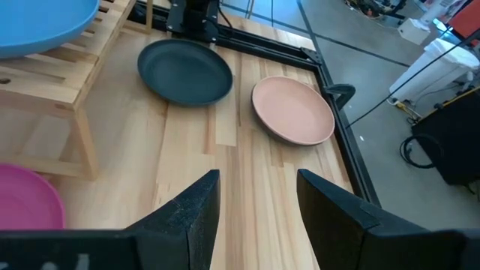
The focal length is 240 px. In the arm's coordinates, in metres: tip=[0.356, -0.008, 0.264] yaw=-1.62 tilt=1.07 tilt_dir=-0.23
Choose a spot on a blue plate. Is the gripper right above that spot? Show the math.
Blue plate: at (42, 23)
Going straight down, the gripper lands: below the picture
Offset right in the picture ~ -0.193 m
Offset up in the picture ~ 0.190 m
Picture right, in the arm's axes = (cos(yaw), sin(yaw)) = (cos(-1.62), sin(-1.62)) = (-0.049, -0.999)
Picture up, in the arm's axes = (-sin(yaw), cos(yaw)) = (0.999, -0.049)
Move = offset right * picture right + offset up * picture up = -0.193 * (-0.049, -0.999) + 0.190 * (0.999, -0.049) = (0.199, 0.183) m
Target = tip + move = (0.356, -0.008) + (0.199, 0.183) = (0.555, 0.175) m
Distance to move = sqrt(0.199**2 + 0.183**2) = 0.270 m
Lined up (within 0.02 m)? 0.270 >= 0.02, so no
